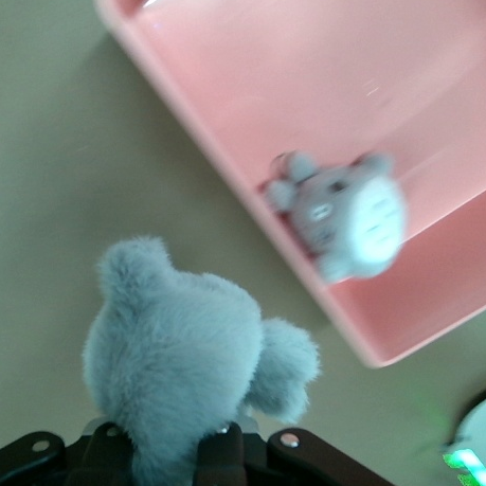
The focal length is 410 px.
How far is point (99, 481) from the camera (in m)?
0.088
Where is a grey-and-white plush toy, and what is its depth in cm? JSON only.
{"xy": [183, 355], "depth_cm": 12.6}
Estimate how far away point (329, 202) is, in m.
0.300
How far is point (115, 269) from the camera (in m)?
0.146
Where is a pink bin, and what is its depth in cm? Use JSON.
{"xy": [424, 75], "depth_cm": 31.5}
